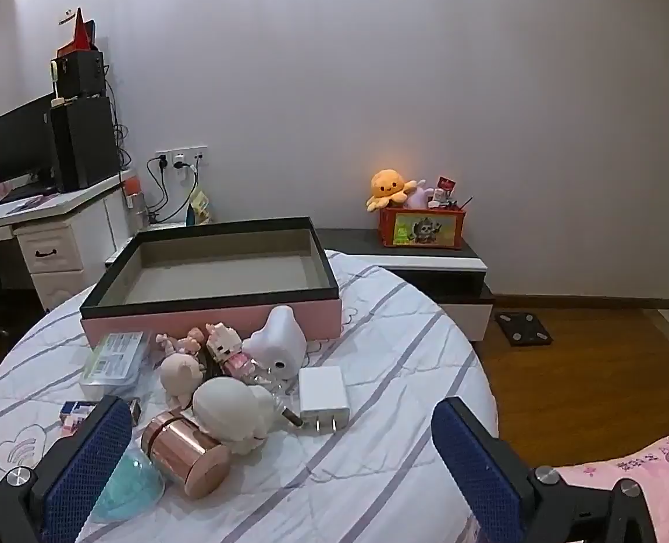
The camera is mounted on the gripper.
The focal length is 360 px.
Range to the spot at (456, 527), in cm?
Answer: 18.4cm
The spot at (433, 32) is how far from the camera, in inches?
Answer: 48.1in
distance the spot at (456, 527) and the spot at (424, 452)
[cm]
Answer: 6.9cm
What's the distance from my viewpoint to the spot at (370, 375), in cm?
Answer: 32.4cm
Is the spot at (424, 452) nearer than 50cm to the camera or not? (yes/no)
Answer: yes
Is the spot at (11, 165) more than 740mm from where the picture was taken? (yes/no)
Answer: yes
